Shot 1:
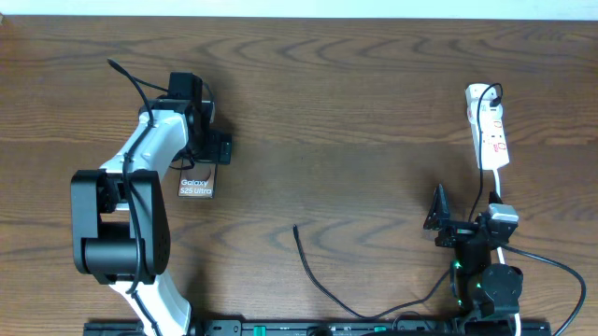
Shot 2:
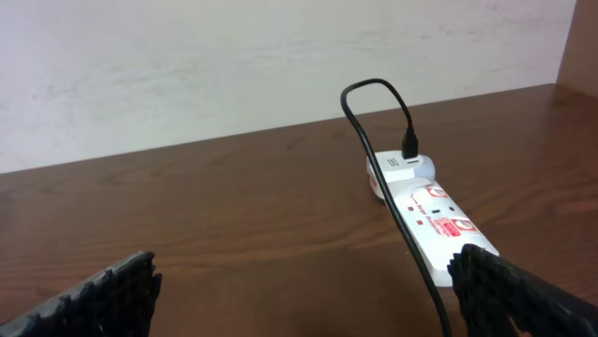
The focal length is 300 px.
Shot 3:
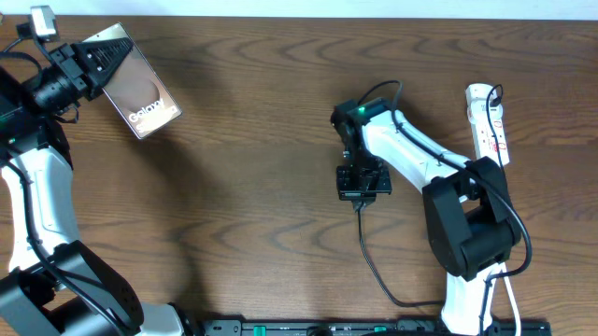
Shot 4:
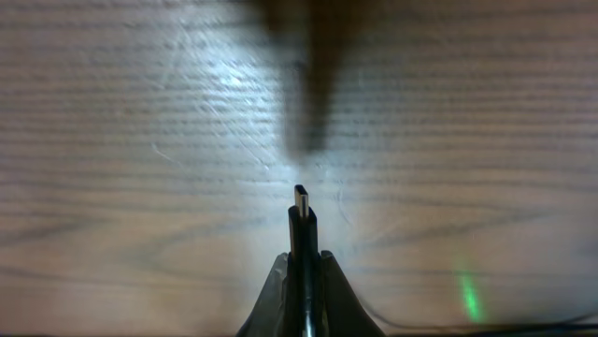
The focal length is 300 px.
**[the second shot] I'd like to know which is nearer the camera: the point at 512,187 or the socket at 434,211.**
The socket at 434,211

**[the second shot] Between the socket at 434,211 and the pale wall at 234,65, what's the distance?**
426 mm

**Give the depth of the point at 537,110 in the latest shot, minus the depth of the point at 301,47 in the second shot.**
-465 mm

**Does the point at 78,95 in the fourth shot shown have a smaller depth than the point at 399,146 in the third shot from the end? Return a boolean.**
True

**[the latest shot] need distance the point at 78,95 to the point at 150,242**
84 mm

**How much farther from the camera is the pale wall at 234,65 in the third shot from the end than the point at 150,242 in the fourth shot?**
413 mm

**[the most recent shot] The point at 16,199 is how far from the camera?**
120 mm

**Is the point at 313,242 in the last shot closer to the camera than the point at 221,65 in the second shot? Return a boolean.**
True

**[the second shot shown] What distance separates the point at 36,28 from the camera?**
504 mm

